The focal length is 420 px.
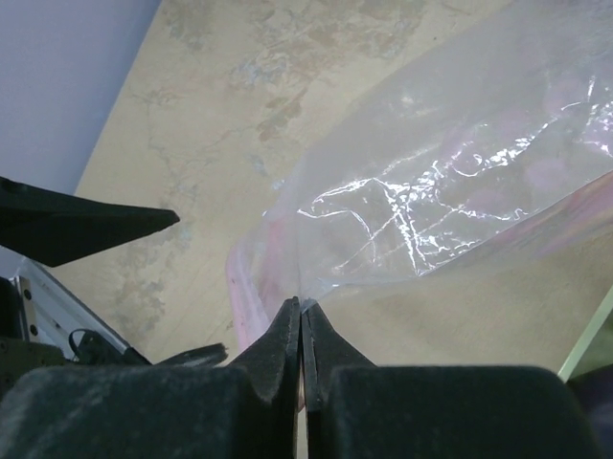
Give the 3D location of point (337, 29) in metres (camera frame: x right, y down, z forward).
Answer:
(0.033, -0.215, 0.448)

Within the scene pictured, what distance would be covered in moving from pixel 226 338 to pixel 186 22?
42.1cm

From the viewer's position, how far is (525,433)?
30 millimetres

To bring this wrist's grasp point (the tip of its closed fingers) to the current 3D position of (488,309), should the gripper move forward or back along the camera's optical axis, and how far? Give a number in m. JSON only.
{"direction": "forward", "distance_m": 0.182}

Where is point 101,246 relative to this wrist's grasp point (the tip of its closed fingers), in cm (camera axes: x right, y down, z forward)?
(-10.7, -1.9, 7.2)

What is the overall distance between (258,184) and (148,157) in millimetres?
182

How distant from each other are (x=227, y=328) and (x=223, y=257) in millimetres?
77

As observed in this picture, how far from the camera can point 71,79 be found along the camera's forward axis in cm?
56.2

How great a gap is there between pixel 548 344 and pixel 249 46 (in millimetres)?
440

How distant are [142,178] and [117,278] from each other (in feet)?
0.438

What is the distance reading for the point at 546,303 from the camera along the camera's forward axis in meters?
0.312

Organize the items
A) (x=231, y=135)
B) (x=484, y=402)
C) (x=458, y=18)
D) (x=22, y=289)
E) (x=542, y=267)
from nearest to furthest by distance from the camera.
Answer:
1. (x=484, y=402)
2. (x=22, y=289)
3. (x=542, y=267)
4. (x=458, y=18)
5. (x=231, y=135)

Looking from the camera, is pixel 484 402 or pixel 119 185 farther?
pixel 119 185

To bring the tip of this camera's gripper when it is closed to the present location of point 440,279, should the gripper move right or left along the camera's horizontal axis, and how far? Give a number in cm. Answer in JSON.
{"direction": "right", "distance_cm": 11.4}

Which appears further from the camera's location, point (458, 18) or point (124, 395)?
point (458, 18)

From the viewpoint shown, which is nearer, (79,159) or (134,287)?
(134,287)

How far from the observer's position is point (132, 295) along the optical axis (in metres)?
0.510

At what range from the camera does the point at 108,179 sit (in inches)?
22.55

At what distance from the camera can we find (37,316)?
58.4 centimetres

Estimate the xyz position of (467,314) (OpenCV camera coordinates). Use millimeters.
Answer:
(131, 69, 336)

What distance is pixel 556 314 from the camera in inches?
12.13

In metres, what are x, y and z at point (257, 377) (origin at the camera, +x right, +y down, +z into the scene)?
(-0.009, 0.027, 0.075)

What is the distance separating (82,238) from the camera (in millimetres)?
208

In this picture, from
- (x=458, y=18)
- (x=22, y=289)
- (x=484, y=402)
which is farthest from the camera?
(x=458, y=18)

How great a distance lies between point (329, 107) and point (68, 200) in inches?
11.74

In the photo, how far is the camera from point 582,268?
306 millimetres

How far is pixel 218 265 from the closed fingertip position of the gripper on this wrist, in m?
0.325
